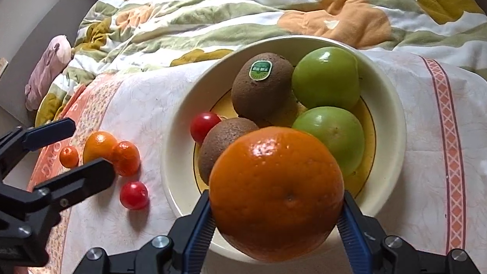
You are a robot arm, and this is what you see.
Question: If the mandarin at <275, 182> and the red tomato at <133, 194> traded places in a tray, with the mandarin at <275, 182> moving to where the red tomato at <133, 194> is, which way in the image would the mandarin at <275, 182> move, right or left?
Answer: Left

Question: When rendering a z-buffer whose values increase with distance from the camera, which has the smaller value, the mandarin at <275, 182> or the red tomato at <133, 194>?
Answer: The mandarin

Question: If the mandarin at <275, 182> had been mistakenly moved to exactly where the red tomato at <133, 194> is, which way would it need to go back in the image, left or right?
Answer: Right

